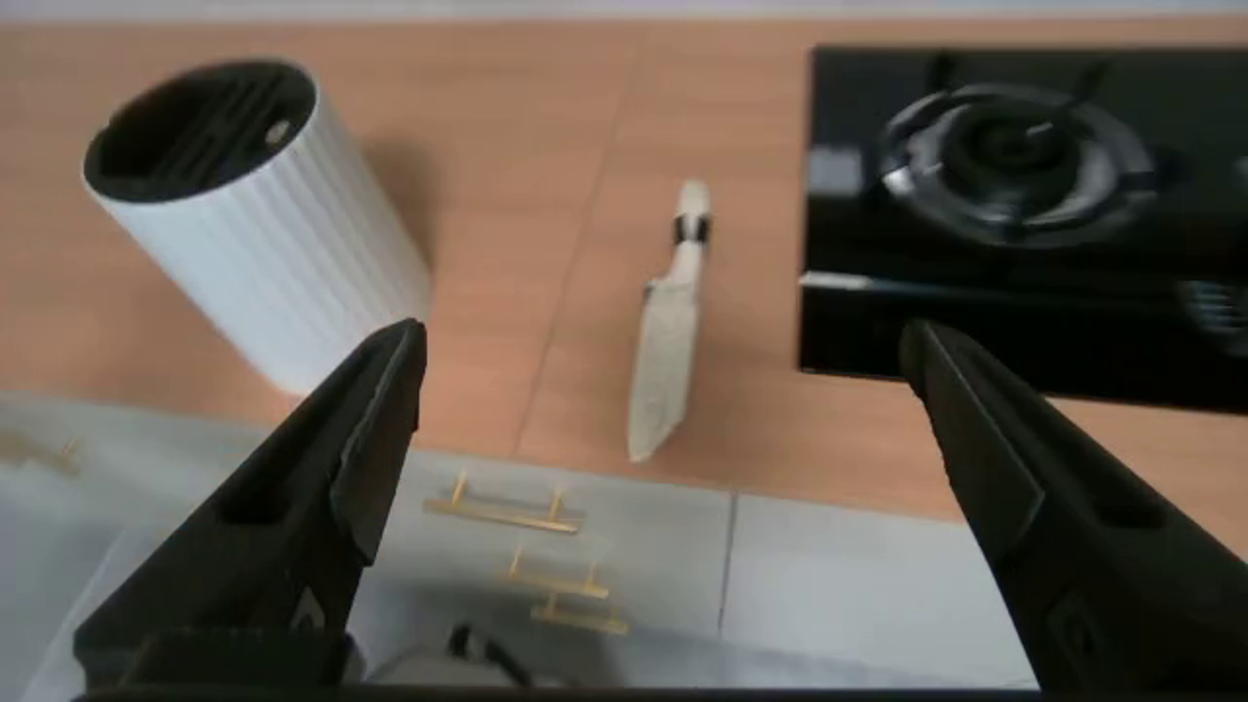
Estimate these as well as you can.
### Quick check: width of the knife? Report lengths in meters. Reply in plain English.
That'd be about 0.038 meters.

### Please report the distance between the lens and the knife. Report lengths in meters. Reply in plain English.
0.446 meters or so.

